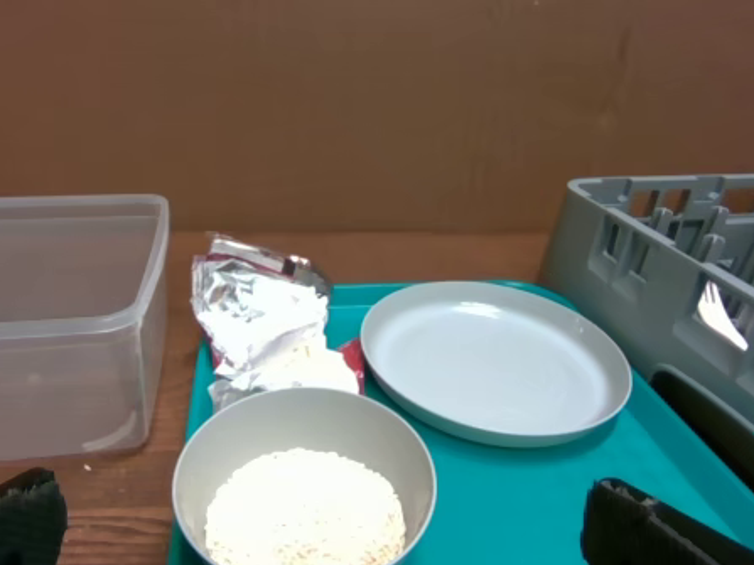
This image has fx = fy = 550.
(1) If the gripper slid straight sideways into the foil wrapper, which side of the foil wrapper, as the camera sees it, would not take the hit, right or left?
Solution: Left.
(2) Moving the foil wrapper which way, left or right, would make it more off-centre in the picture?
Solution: Left.
